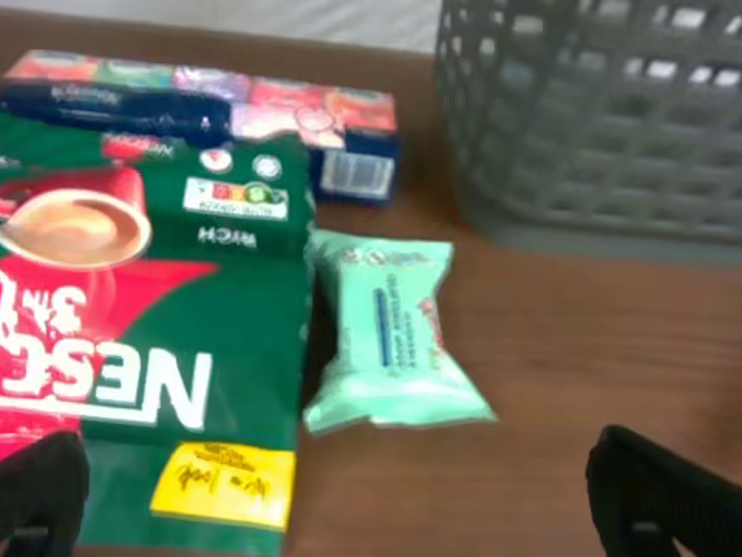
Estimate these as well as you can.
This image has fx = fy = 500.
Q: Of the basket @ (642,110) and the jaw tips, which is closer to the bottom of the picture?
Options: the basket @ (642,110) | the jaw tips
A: the jaw tips
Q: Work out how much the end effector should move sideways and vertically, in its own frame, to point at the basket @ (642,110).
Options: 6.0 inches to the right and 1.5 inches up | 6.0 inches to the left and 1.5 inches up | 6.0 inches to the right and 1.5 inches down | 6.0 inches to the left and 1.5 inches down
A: 6.0 inches to the right and 1.5 inches up
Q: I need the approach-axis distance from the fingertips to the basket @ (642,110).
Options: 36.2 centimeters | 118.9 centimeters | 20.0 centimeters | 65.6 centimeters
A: 20.0 centimeters
